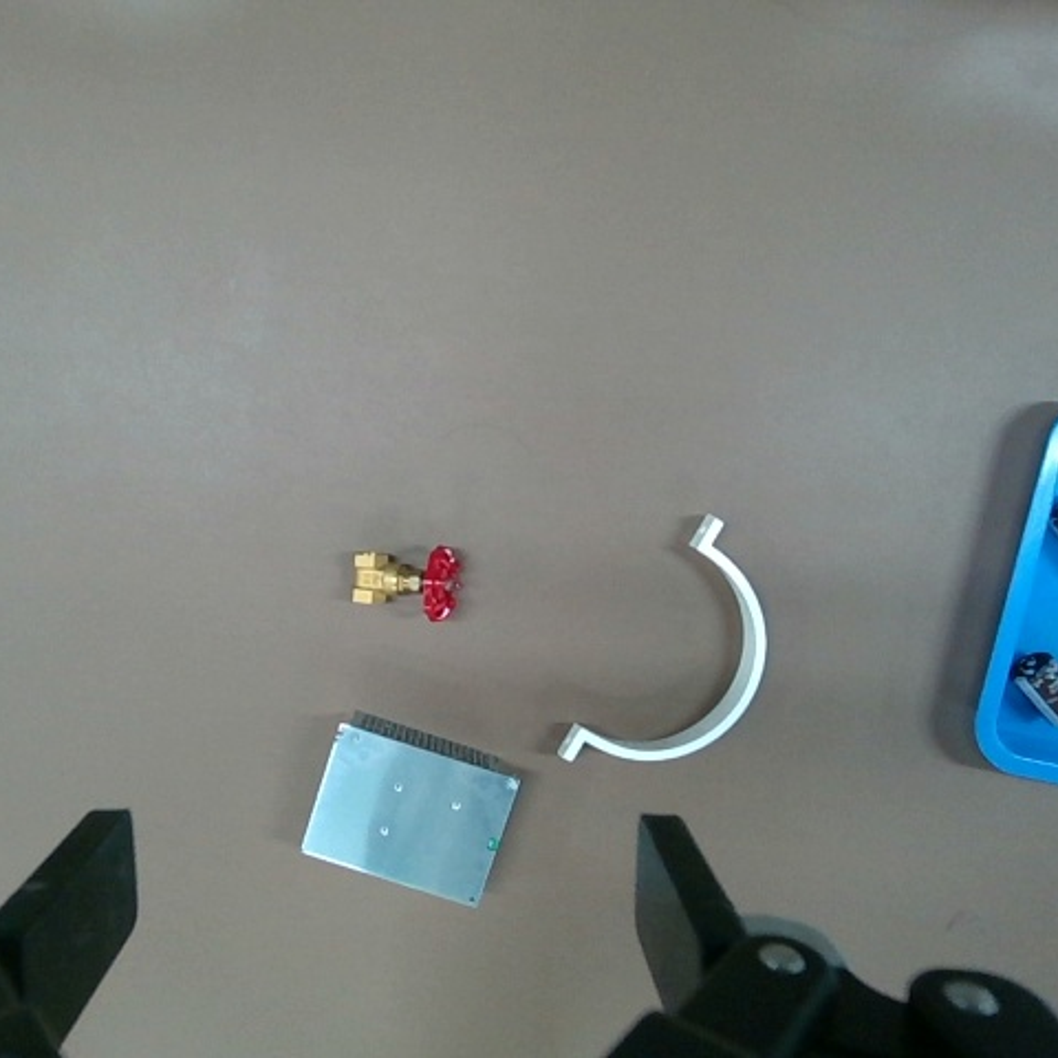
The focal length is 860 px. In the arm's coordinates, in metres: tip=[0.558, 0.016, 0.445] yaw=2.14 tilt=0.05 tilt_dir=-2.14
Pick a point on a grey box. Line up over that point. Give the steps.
Grey box: pixel (411, 814)
Spot straight below the gripper: (437, 604)
Offset right in the picture ≈ -0.021 m
Offset up in the picture ≈ -0.147 m
Picture right, in the arm's axes = (cos(yaw), sin(yaw)) = (cos(2.14), sin(2.14)) = (-0.539, 0.842)
Picture up, in the arm's axes = (-sin(yaw), cos(yaw)) = (-0.842, -0.539)
Move = offset right × picture right + offset up × picture up = -0.021 × (-0.539, 0.842) + (-0.147) × (-0.842, -0.539) = (0.135, 0.062) m
Goal = tip + move = (0.558, 0.016) + (0.135, 0.062) = (0.693, 0.078) m
Distance to move = √(0.135² + 0.062²) = 0.149 m
Already lined up (within 0.02 m)? 0.149 ≥ 0.02, so no
